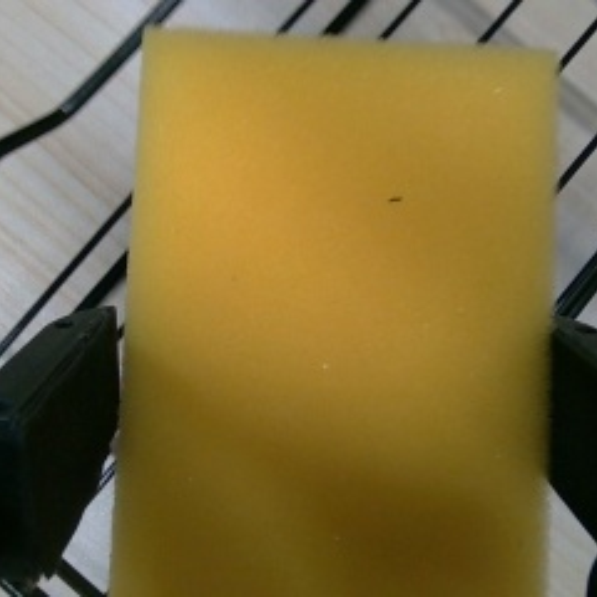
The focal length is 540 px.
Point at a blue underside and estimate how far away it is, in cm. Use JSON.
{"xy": [337, 309], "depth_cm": 8.1}
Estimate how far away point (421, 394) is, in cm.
8.3
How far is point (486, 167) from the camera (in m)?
0.078
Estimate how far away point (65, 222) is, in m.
0.150
